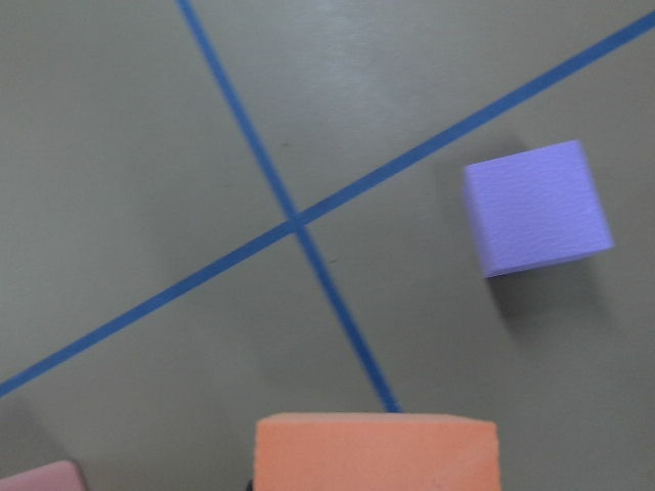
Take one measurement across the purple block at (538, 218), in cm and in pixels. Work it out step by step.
True span ≈ 6.3 cm
Opposite edges: (522, 152), (549, 263)
Apparent span = sqrt((549 - 522)^2 + (263 - 152)^2) = 114 px
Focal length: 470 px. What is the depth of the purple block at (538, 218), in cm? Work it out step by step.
Distance from the camera = focal length * true span / apparent span = 470 * 6.3 / 114 = 26.0 cm
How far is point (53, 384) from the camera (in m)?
0.377
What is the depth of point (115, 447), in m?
0.360
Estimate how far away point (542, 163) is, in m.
0.257
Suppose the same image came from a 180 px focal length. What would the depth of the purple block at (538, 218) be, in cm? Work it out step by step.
Distance from the camera = focal length * true span / apparent span = 180 * 6.3 / 114 = 9.9 cm
